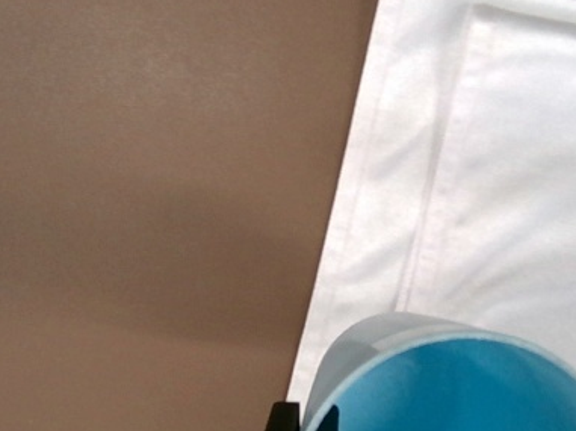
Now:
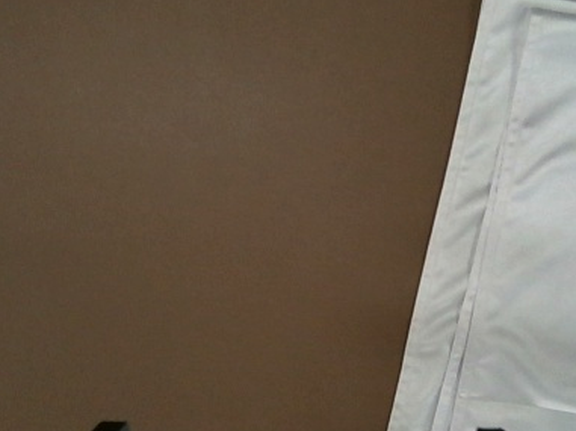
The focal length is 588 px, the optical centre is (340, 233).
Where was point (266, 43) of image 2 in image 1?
out of view
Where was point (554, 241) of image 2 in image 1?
hidden
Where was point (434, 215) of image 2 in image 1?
[292, 370]
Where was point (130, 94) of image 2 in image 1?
out of view
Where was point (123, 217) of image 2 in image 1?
out of view
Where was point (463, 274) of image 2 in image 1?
out of view
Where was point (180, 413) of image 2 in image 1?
out of view
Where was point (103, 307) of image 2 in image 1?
out of view
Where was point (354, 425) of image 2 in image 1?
out of view
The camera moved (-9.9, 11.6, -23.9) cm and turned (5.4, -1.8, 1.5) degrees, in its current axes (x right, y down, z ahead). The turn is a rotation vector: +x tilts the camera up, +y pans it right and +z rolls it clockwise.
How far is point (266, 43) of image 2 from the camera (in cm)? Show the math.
Match in image 1: out of view, so can't triangulate
Estimated depth ≈ 52.4 cm
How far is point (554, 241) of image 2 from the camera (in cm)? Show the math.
Match in image 1: hidden, so can't triangulate
Estimated depth ≈ 53.2 cm
